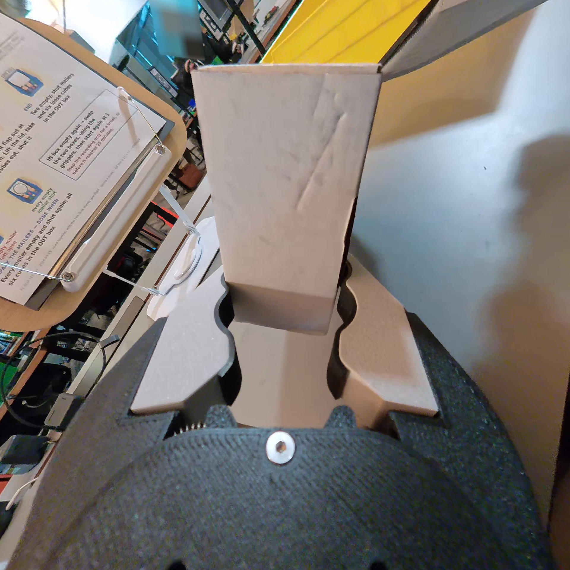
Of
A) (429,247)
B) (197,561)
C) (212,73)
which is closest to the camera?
(197,561)

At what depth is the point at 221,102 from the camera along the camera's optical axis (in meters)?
0.070

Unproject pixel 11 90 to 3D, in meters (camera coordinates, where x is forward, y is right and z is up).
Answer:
(0.271, -0.311, 0.221)

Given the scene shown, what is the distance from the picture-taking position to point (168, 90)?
2447 millimetres

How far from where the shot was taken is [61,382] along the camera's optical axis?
168.1 centimetres

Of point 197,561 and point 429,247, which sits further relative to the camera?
point 429,247

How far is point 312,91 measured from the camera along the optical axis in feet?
0.214

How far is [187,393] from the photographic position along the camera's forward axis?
0.064m

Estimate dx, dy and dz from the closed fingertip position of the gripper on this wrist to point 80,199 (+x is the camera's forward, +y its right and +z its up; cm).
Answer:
(12.6, -23.9, 8.6)

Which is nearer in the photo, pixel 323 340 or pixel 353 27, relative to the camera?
pixel 323 340

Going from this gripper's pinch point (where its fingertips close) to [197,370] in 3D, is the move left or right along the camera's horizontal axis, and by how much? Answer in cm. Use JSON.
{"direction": "left", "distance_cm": 2.6}

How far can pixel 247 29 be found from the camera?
1.040m

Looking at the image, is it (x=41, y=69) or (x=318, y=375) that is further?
(x=41, y=69)

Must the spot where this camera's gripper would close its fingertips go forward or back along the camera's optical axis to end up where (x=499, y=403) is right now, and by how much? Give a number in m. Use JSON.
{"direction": "back", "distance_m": 0.045}

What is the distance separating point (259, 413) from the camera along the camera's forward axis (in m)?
0.189

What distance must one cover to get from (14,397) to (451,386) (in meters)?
1.968

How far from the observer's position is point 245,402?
0.203 m

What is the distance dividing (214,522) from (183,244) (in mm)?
558

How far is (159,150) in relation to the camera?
313 millimetres

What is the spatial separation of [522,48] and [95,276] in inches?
18.45

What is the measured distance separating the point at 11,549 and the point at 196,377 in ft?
1.987

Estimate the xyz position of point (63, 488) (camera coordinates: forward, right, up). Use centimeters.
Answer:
(4.7, -4.4, -4.0)

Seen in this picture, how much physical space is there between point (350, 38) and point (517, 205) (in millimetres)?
298

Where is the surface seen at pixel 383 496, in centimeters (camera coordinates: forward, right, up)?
(4.4, 1.8, -3.9)

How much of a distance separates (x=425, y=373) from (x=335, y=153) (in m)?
0.072

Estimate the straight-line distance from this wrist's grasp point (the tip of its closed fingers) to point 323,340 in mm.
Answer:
70

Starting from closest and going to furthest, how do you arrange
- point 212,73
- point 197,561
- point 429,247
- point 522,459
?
point 197,561
point 212,73
point 522,459
point 429,247
